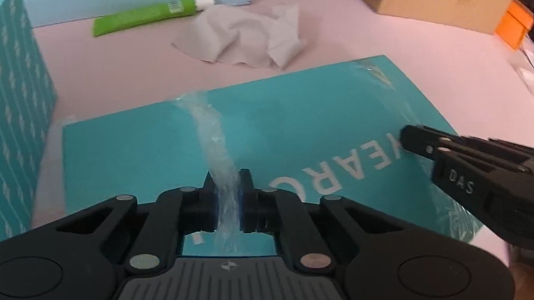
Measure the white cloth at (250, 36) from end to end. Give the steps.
Physical size ≈ 13.1 cm
Edges: (176, 37), (298, 36)
Size in pixels = √((298 - 176)² + (37 - 36)²) = 122 px
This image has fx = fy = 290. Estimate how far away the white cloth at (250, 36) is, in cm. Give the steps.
Distance = focal length × physical size / size in pixels = 290 × 13.1 / 122 = 31.1 cm
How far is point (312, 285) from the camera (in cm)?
5.1
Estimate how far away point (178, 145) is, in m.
0.18
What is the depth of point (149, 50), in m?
0.30
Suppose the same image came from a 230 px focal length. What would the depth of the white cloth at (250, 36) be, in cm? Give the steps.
Distance = focal length × physical size / size in pixels = 230 × 13.1 / 122 = 24.7 cm
